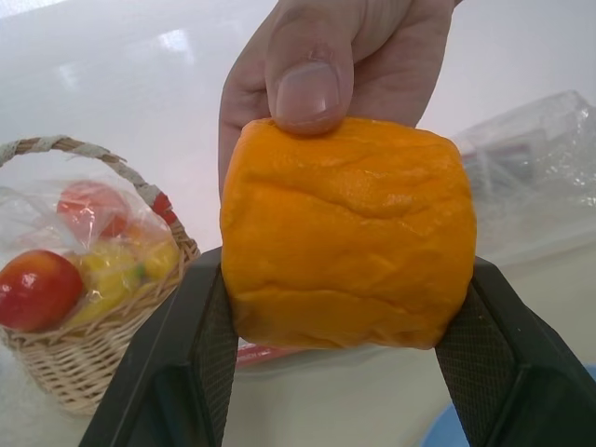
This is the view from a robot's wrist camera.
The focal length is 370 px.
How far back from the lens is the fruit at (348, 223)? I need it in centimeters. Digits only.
7.2
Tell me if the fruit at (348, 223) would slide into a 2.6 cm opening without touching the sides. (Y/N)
N
